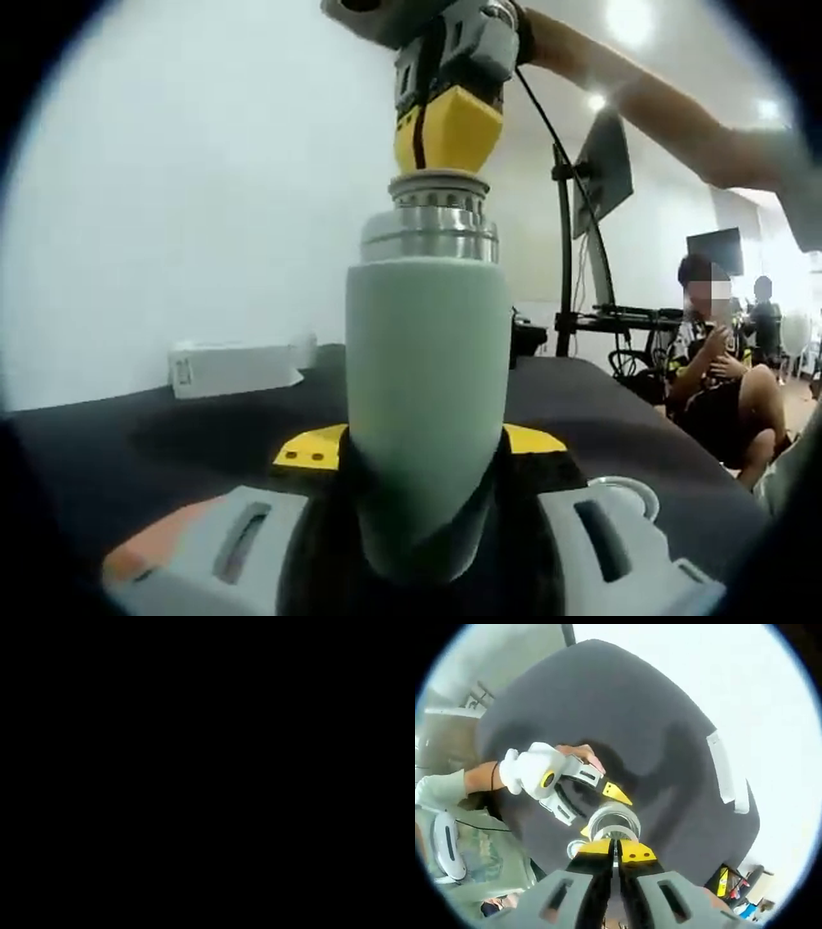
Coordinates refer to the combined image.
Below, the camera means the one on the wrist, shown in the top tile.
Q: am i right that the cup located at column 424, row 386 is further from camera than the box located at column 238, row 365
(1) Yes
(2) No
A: (2)
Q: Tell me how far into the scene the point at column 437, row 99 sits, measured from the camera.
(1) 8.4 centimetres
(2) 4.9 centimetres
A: (1)
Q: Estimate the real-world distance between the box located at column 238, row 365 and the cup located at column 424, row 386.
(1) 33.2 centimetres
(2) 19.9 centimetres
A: (1)
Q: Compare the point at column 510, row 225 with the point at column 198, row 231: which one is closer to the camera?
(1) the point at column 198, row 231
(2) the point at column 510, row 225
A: (1)
